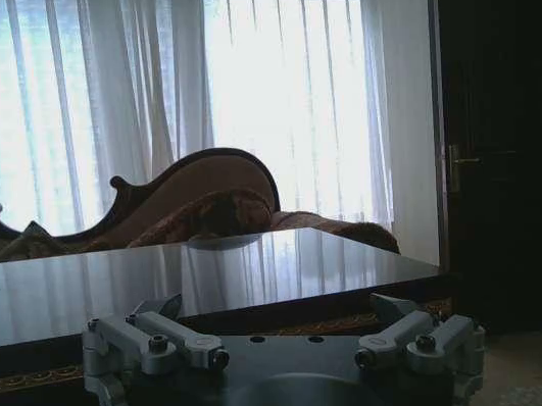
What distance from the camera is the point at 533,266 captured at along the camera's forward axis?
6.650ft

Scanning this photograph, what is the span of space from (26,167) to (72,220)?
405mm

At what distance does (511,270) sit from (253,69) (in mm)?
1936

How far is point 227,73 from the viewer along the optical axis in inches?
104.08

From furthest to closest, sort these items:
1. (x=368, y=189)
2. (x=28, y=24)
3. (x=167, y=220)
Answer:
(x=368, y=189) > (x=28, y=24) > (x=167, y=220)

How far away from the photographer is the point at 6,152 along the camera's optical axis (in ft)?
7.376

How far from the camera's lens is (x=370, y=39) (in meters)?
2.928

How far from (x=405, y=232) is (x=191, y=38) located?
1.807m

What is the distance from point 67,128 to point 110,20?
70.3cm

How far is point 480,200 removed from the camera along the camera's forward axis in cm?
197.9

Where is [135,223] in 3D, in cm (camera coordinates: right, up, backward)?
(-64.5, -10.0, -187.2)

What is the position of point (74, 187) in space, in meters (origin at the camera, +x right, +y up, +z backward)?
(-1.187, 0.095, -2.357)

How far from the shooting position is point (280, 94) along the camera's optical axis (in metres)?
2.753

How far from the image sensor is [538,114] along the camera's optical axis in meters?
1.979

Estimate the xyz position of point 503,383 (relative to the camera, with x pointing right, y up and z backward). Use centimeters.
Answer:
(93.3, -72.4, -160.1)

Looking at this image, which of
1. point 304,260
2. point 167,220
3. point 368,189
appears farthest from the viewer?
point 368,189

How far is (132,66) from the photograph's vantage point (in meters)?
2.448

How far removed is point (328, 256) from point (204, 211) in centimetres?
122.5

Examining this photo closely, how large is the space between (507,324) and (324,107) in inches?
68.17

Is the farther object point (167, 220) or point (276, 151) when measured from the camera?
point (276, 151)

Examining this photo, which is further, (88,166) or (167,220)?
(88,166)

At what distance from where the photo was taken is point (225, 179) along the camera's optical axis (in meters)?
1.938
